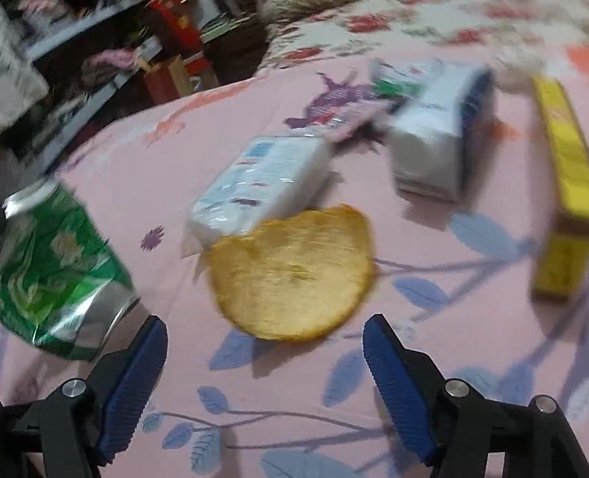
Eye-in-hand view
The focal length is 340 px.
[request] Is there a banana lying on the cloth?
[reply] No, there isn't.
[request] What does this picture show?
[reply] A gripper with dark blue pads is open over a pink, leaf-patterned cloth on which a golden crisp-like piece and several packages and containers are lying.
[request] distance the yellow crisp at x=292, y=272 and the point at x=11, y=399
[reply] The Euclidean distance from the yellow crisp at x=292, y=272 to the point at x=11, y=399 measures 28.3 cm.
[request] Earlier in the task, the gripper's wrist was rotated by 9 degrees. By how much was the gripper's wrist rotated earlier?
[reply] The wrist was rotated by 9 degrees.
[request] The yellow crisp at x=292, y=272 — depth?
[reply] From the look of it, the yellow crisp at x=292, y=272 is 16.1 cm from the camera.
